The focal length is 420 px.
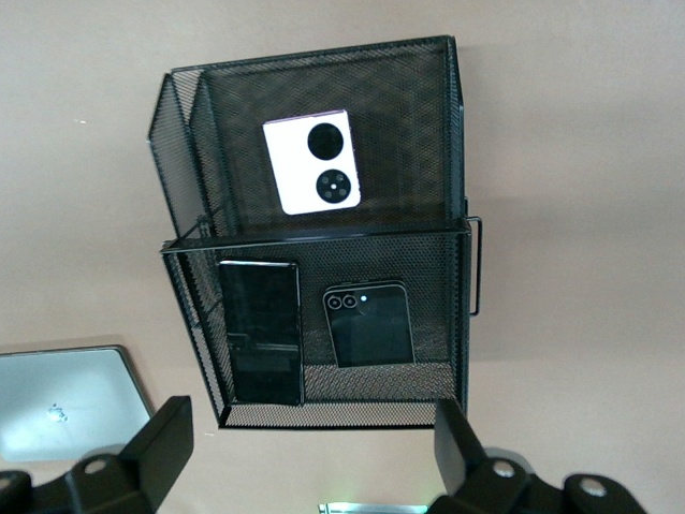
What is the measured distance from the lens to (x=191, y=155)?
388 mm

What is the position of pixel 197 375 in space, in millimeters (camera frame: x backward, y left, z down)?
(-597, 210, 170)

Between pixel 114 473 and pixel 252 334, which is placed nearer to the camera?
pixel 114 473

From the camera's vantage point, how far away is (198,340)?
1.279 feet

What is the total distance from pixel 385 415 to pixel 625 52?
408 mm

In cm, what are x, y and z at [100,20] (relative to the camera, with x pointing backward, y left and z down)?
(-41.2, 24.1, -23.5)

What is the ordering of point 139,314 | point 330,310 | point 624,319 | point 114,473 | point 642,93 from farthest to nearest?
point 139,314 → point 624,319 → point 642,93 → point 330,310 → point 114,473

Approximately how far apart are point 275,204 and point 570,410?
47.6 cm

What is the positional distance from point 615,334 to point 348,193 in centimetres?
38.1

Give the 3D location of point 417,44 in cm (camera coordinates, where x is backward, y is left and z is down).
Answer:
(-38.9, -7.0, -20.0)

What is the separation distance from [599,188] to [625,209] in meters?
0.039

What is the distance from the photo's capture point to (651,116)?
0.396 meters

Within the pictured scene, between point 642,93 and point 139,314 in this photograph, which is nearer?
point 642,93

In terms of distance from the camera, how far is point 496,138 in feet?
1.376

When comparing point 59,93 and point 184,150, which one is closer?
point 184,150

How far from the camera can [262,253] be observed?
354 mm

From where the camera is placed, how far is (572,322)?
49.8cm

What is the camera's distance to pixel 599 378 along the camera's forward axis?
1.733 feet

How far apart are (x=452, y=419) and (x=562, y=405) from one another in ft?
1.697

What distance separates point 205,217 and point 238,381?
167 mm

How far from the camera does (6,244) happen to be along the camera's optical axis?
534 millimetres

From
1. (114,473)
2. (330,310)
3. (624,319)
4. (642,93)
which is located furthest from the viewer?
(624,319)

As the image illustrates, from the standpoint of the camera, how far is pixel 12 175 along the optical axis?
0.493 meters
